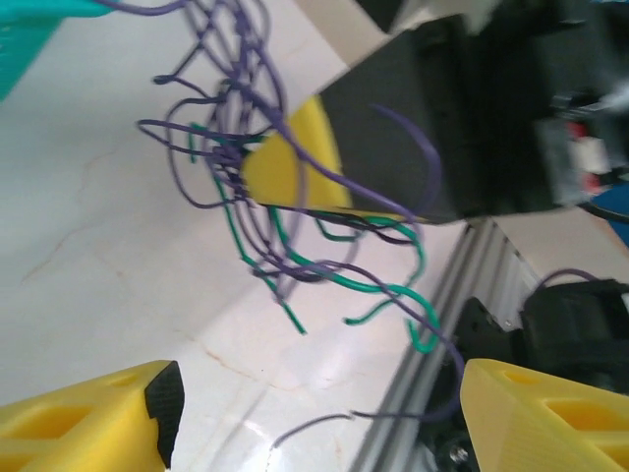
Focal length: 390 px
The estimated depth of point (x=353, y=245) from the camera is 366 mm.
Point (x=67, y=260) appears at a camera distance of 212 mm.
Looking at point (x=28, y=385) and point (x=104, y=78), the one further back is point (x=104, y=78).
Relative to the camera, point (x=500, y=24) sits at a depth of 112 mm.
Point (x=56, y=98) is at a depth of 252 mm.
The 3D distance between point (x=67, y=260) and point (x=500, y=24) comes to 229 mm.
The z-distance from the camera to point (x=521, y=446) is 68 mm.
